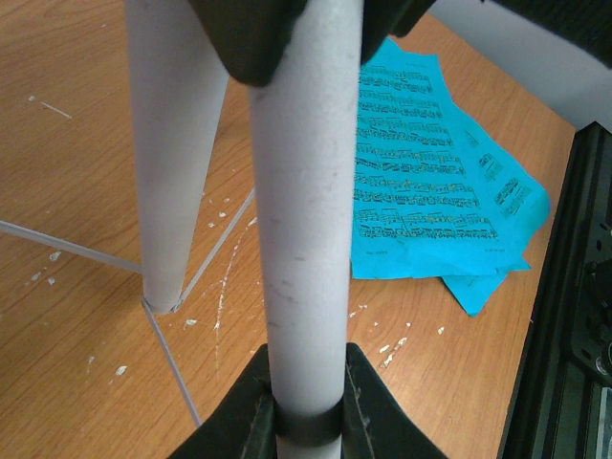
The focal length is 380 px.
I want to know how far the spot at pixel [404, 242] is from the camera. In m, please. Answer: Depth: 0.328 meters.
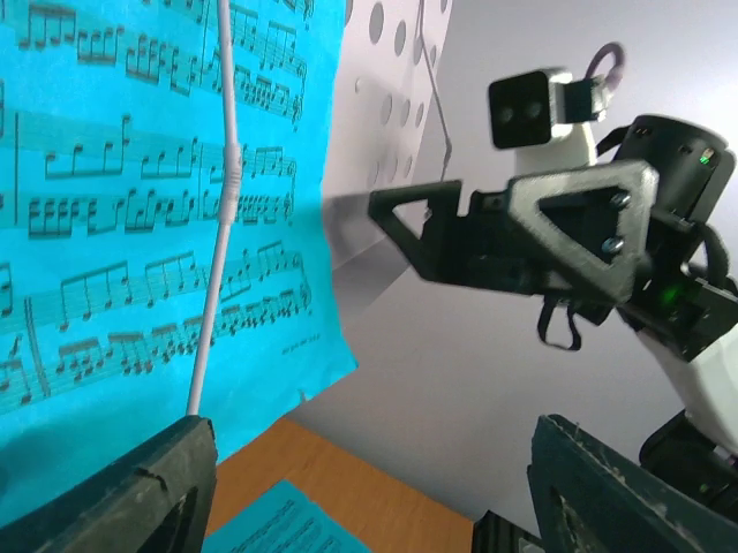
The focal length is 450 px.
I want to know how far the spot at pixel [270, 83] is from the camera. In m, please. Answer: Depth: 0.158 meters.
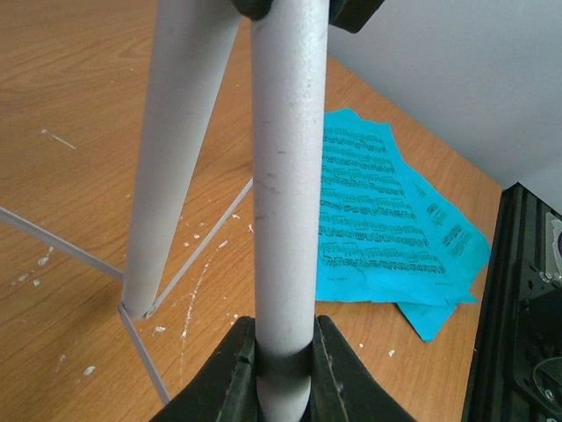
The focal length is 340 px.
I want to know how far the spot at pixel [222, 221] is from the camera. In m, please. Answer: Depth: 0.316 meters.
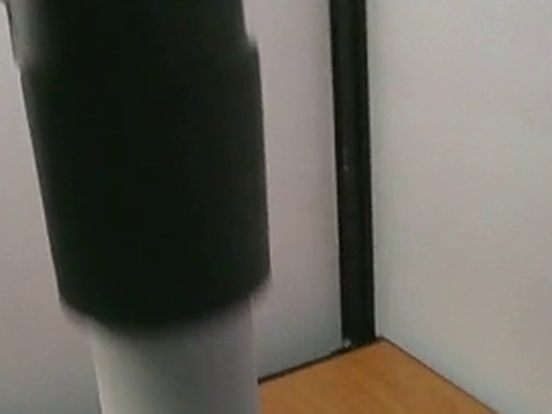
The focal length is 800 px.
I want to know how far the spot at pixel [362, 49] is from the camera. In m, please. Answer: Depth: 0.819 meters.
